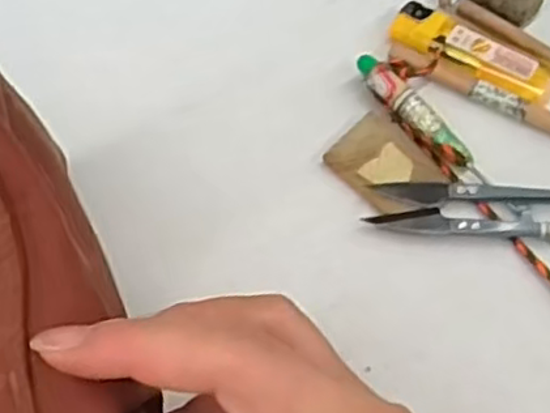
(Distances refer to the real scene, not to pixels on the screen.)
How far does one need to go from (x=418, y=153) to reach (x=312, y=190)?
4.7 cm

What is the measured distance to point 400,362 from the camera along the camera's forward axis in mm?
299

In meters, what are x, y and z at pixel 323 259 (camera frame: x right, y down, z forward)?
(0.019, 0.020, 0.316)

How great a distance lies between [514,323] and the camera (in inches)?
11.81

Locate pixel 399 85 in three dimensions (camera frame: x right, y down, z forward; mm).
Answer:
(53, -52, 338)

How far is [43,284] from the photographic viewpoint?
8.93 inches

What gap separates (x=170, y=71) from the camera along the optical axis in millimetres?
373

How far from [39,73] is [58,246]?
0.16 meters

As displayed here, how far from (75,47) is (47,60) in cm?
1.4

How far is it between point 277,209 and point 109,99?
0.304ft

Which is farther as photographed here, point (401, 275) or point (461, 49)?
point (461, 49)

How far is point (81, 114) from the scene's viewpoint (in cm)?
35.8

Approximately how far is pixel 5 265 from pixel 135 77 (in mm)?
159

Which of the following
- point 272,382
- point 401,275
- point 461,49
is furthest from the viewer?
point 461,49

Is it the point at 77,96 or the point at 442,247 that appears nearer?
the point at 442,247

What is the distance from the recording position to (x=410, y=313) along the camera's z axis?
1.002 feet

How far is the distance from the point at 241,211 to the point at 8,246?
0.12 m

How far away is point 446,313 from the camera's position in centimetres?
30.4

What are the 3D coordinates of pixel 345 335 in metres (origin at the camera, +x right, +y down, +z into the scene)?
(0.027, 0.048, 0.304)

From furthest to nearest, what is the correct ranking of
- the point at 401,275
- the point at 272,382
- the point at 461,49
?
the point at 461,49 > the point at 401,275 > the point at 272,382

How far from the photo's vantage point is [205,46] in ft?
1.25

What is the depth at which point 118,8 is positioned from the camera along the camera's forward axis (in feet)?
1.30

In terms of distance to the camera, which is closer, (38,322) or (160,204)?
(38,322)
